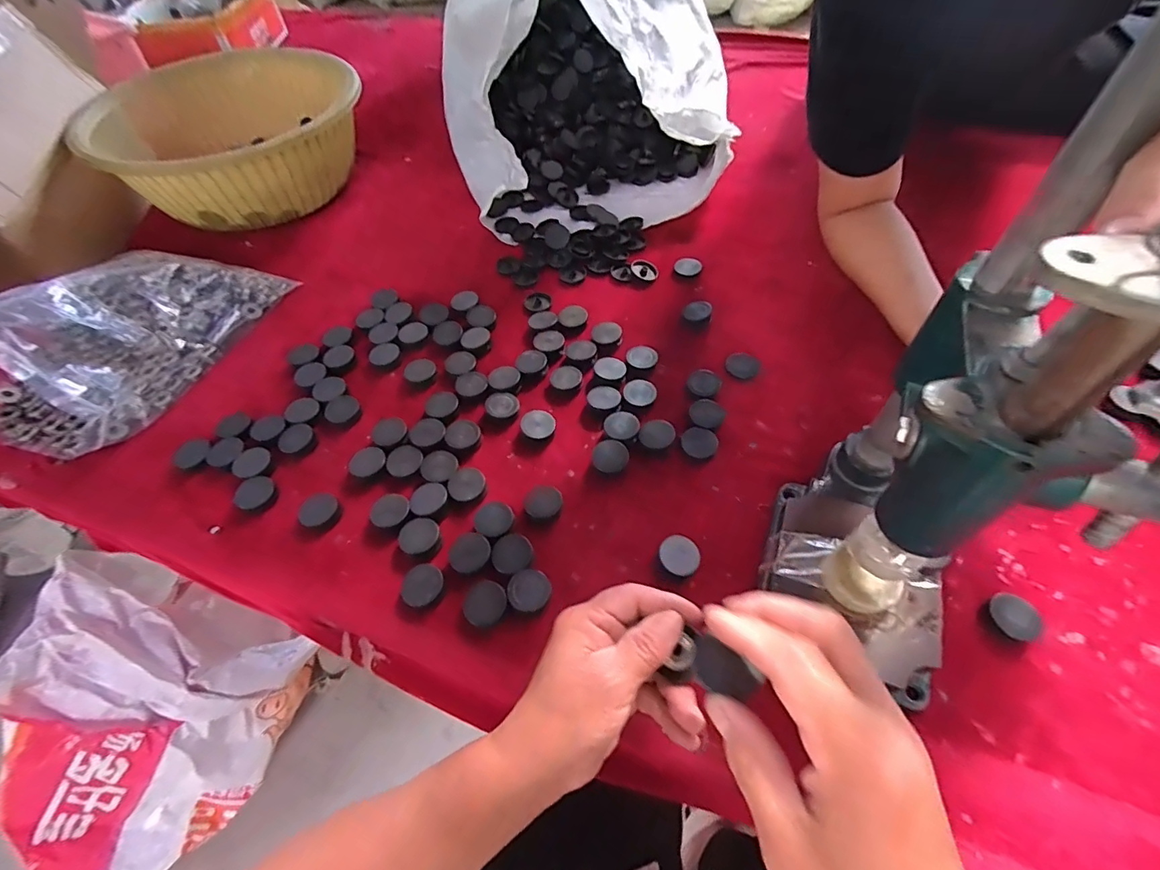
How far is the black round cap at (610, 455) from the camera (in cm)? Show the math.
Edges: (591, 457), (629, 457)
True span ≈ 3.6 cm
Span in the image = 629 − 591 = 38 px
Focal length ≈ 500 px
Distance = focal length × true span ÷ span in the image = 500 × 3.6 ÷ 38 = 47.4 cm
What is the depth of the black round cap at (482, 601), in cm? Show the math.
Edges: (484, 579), (484, 629)
True span ≈ 3.9 cm
Span in the image = 629 − 579 = 50 px
Distance = focal length × true span ÷ span in the image = 500 × 3.9 ÷ 50 = 39.0 cm
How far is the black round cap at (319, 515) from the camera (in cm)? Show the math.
Edges: (297, 512), (341, 512)
True span ≈ 3.9 cm
Span in the image = 341 − 297 = 44 px
Distance = focal length × true span ÷ span in the image = 500 × 3.9 ÷ 44 = 44.3 cm
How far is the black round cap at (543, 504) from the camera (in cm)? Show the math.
Edges: (523, 503), (563, 503)
True span ≈ 3.5 cm
Span in the image = 563 − 523 = 40 px
Distance = focal length × true span ÷ span in the image = 500 × 3.5 ÷ 40 = 43.8 cm
